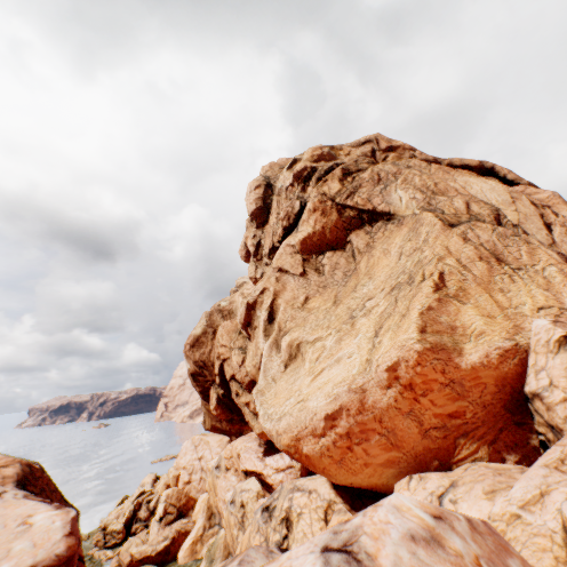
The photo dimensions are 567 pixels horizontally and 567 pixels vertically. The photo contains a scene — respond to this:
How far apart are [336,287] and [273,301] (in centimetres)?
377

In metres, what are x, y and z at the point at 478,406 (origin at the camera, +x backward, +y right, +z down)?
(-14.62, 7.90, 4.95)

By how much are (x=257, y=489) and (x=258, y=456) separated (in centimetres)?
402

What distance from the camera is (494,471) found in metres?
12.2

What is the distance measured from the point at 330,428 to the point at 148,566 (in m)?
34.4

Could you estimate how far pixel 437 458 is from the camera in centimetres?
1463

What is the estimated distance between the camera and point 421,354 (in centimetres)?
1407

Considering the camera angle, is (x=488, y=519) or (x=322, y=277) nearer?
(x=488, y=519)

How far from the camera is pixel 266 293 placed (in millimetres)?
22028

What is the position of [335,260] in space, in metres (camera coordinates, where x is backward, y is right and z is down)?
(-22.71, 3.29, -1.48)

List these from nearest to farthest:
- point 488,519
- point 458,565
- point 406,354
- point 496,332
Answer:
point 458,565 < point 488,519 < point 406,354 < point 496,332

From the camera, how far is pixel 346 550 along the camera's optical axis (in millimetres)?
4623

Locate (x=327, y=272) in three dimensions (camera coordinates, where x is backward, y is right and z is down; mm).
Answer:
(-22225, 2727, -676)

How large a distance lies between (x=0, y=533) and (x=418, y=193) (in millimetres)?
28286

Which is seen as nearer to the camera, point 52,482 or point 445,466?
point 445,466

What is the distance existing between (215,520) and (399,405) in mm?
35661

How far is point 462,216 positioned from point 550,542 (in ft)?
55.6

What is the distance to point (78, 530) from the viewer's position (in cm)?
1860

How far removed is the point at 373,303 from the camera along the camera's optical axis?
716 inches

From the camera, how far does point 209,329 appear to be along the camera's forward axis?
3888 cm

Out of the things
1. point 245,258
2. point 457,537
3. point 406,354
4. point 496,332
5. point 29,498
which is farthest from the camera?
point 245,258

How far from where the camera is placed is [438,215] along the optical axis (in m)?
20.7
